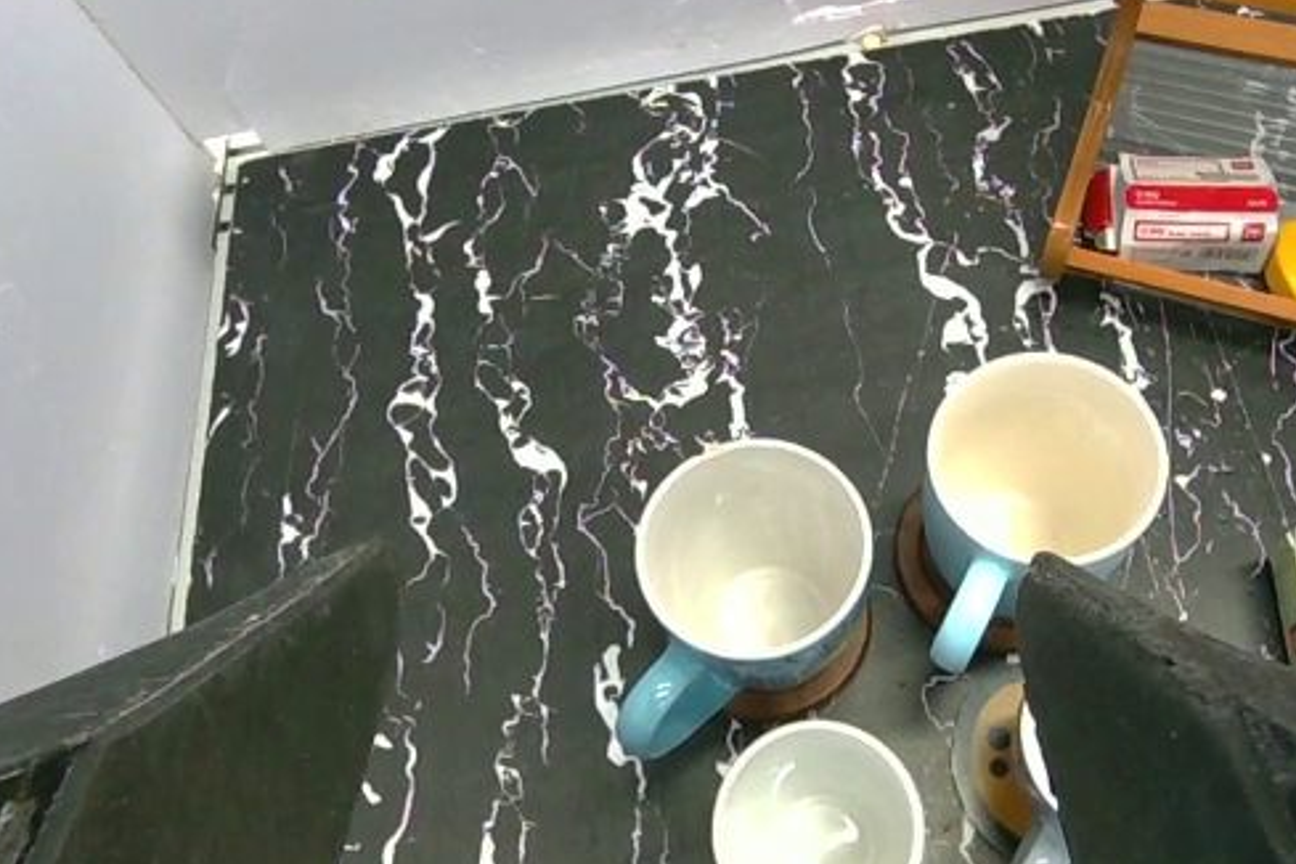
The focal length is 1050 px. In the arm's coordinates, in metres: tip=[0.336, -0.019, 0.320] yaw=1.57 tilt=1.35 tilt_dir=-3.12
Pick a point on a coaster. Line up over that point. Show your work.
Coaster: pixel (926, 587)
Going straight down, the gripper lands at: (780, 815)
Gap right in the image ≈ 0.063 m
Gap up in the image ≈ 0.098 m
Image right, in the arm's axes = (cos(yaw), sin(yaw)) = (cos(1.57), sin(1.57)) = (0.001, 1.000)
Image up, in the arm's axes = (-sin(yaw), cos(yaw)) = (-1.000, 0.001)
Move = gap right × image right + gap up × image up = 0.063 × (0.001, 1.000) + 0.098 × (-1.000, 0.001) = (-0.098, 0.063) m
Target = tip + move = (0.336, -0.019) + (-0.098, 0.063) = (0.238, 0.044) m
Length of the move = √((-0.098)² + 0.063²) = 0.117 m
Lined up before the move (within 0.02 m)? 0.117 ≥ 0.02, so no
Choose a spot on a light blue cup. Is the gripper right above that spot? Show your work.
Light blue cup: pixel (1048, 457)
Going straight down, the gripper lands at: (780, 815)
Gap right in the image ≈ 0.110 m
Gap up in the image ≈ 0.133 m
Image right, in the arm's axes = (cos(yaw), sin(yaw)) = (cos(1.57), sin(1.57)) = (0.001, 1.000)
Image up, in the arm's axes = (-sin(yaw), cos(yaw)) = (-1.000, 0.001)
Move = gap right × image right + gap up × image up = 0.110 × (0.001, 1.000) + 0.133 × (-1.000, 0.001) = (-0.133, 0.110) m
Target = tip + move = (0.336, -0.019) + (-0.133, 0.110) = (0.203, 0.091) m
Length of the move = √((-0.133)² + 0.110²) = 0.173 m
Lined up (within 0.02 m)? 0.173 ≥ 0.02, so no
